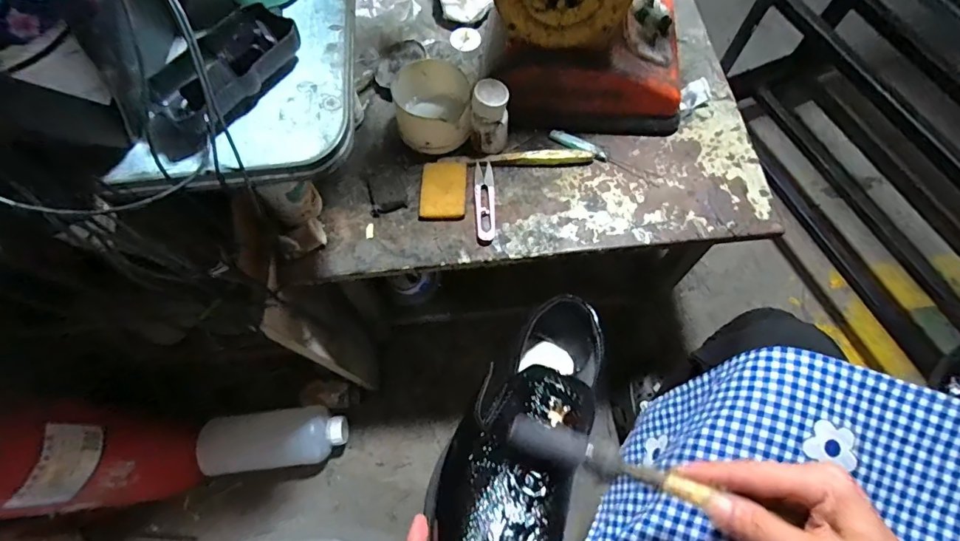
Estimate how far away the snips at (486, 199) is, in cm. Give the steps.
Edge pixels: (486, 162), (489, 244)
Physical size: about 9.1 cm
Apparent size = sqrt((489 - 486)^2 + (244 - 162)^2) = 82 px
Focal length: about 450 px
Distance = focal length * physical size / apparent size = 450 * 9.1 / 82 = 49.9 cm
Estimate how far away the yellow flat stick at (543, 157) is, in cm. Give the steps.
Edge pixels: (478, 160), (594, 156)
Physical size: about 13.6 cm
Apparent size = sqrt((594 - 478)^2 + (160 - 156)^2) = 116 px
Distance = focal length * physical size / apparent size = 450 * 13.6 / 116 = 52.8 cm
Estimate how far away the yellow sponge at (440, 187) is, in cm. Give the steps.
Edge pixels: (442, 161), (442, 220)
Physical size: about 6.7 cm
Apparent size = 220 - 161 = 59 px
Distance = focal length * physical size / apparent size = 450 * 6.7 / 59 = 51.1 cm
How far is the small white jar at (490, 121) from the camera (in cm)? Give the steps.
Edge pixels: (490, 78), (488, 154)
Physical size: about 8.5 cm
Apparent size = sqrt((490 - 488)^2 + (154 - 78)^2) = 76 px
Distance = focal length * physical size / apparent size = 450 * 8.5 / 76 = 50.3 cm
